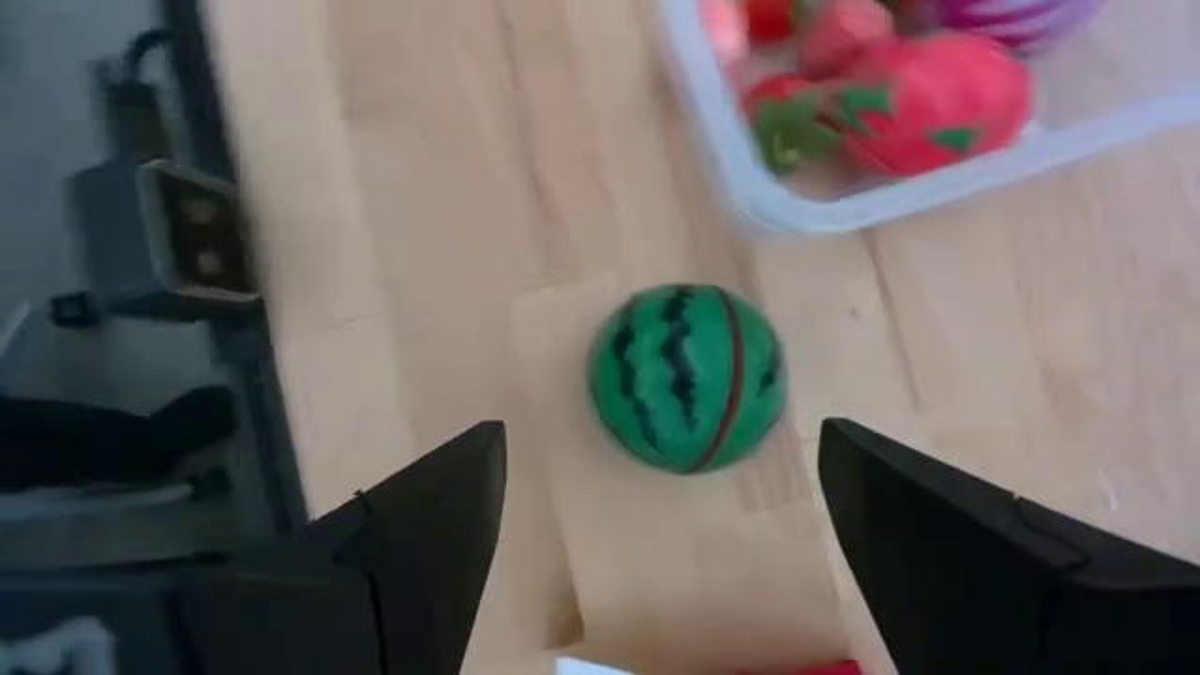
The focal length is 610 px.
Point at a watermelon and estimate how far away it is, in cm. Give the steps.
Location: (689, 377)
Edge pixels: (589, 391), (781, 367)
Span in the image = √((781 - 589)² + (391 - 367)²) = 193 px
Physical span ≈ 5.7 cm
Distance from the camera = focal length · physical span / span in the image = 610 · 5.7 / 193 = 18.0 cm
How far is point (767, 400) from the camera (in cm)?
17.3
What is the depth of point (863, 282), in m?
0.227
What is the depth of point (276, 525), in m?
0.228
